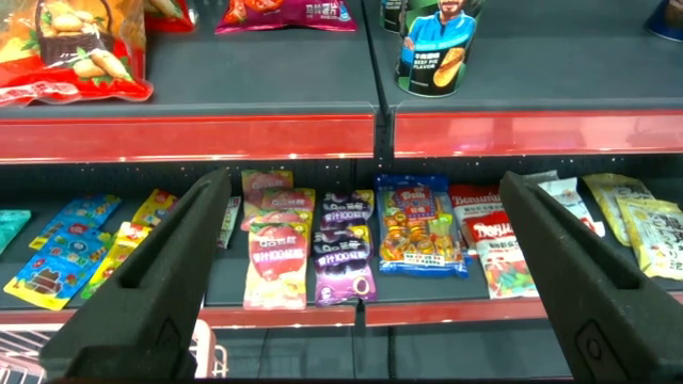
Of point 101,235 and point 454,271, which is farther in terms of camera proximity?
point 101,235

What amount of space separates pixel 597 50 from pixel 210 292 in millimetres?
679

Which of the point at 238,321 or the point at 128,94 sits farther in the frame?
the point at 238,321

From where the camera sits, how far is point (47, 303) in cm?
68.4

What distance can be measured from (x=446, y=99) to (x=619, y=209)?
0.668 m

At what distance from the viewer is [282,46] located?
0.406 meters

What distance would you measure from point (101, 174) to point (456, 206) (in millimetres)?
804

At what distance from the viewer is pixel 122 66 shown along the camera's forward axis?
0.318 metres

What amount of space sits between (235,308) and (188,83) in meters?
0.421

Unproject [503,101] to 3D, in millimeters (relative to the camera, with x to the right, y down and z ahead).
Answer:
(147, -88, 324)

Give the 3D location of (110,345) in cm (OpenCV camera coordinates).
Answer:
(-4.2, 2.7, 6.3)

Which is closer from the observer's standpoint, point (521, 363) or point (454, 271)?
point (454, 271)

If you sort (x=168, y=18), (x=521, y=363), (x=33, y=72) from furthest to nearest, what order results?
(x=521, y=363), (x=168, y=18), (x=33, y=72)

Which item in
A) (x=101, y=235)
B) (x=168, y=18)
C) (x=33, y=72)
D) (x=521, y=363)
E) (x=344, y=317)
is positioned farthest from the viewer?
(x=521, y=363)

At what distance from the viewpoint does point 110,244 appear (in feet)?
2.363

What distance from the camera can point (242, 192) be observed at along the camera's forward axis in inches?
30.80

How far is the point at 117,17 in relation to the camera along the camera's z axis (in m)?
0.332

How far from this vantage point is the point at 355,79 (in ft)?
1.162

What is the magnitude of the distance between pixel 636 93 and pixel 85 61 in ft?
1.672

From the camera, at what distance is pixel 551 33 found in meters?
0.437

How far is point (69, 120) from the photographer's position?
0.321m

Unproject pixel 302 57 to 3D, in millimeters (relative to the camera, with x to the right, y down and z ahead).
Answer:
(-44, -154, 386)

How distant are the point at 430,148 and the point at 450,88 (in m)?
0.060
